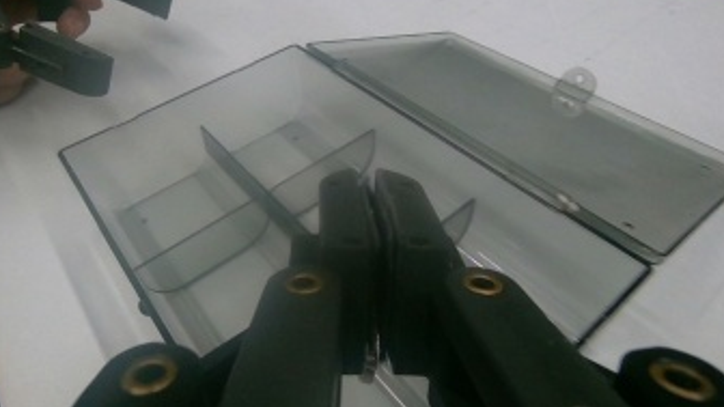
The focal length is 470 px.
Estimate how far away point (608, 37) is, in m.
0.304
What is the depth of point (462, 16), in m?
0.335
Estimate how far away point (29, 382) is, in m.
0.171
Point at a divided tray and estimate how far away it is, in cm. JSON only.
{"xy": [104, 169], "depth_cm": 21.3}
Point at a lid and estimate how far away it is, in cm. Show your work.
Position in the image: (520, 121)
Edges: (336, 40), (706, 216)
Size in the image = sqrt((706 - 336)**2 + (216 - 40)**2) = 410 px
Actual size ~ 22.8 cm
Distance = focal length * actual size / size in the image = 470 * 22.8 / 410 = 26.1 cm
